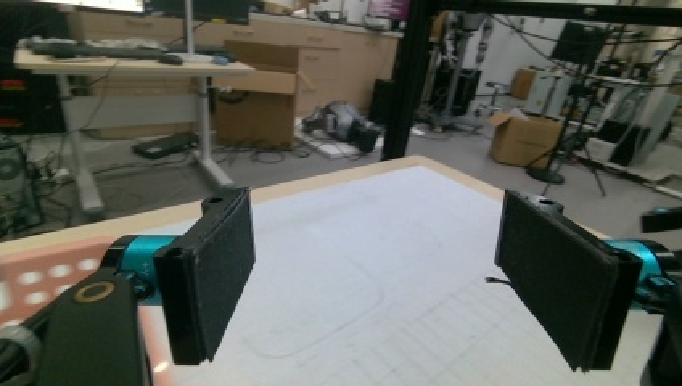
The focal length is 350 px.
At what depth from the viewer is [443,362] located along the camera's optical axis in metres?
0.282

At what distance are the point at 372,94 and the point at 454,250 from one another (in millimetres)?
3024

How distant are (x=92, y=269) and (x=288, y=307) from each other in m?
0.155

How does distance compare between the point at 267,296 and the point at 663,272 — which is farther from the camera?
the point at 267,296

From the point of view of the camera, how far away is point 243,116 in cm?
228.9

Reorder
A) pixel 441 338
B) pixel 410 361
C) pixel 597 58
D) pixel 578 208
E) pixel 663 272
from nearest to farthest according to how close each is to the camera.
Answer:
pixel 663 272, pixel 410 361, pixel 441 338, pixel 578 208, pixel 597 58

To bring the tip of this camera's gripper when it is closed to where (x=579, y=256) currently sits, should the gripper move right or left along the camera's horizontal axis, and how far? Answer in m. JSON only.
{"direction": "right", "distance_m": 0.038}

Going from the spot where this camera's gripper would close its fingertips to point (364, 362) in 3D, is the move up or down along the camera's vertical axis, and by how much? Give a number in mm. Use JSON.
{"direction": "down", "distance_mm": 129}

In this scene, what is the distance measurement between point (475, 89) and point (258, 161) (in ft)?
9.326

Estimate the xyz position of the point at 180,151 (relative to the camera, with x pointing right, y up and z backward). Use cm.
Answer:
(-98.2, 24.5, -214.7)

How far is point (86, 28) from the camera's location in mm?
1772

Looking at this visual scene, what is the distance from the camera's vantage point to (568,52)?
9.743ft

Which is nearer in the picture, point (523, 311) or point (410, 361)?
point (410, 361)

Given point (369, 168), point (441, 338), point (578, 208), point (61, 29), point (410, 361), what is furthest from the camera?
point (578, 208)

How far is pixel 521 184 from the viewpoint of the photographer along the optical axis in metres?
2.416

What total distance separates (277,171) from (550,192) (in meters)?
1.808

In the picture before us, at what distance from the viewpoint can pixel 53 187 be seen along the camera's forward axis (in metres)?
1.615

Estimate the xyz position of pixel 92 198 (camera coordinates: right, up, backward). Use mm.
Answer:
(-1069, -30, -1493)

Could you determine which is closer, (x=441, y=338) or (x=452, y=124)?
(x=441, y=338)

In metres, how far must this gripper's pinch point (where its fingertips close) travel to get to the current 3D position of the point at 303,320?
0.223

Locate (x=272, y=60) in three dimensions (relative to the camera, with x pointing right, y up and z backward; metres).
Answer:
(-0.465, 0.911, -2.410)

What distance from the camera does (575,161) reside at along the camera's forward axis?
2.875 metres

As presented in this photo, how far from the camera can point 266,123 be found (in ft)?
7.627

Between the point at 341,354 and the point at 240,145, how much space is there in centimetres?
224.4

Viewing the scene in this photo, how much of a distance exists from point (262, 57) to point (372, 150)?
100.2cm

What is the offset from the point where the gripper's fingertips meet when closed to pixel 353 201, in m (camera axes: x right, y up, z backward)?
(0.009, -0.008, -0.403)

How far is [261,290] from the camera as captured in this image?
1.085ft
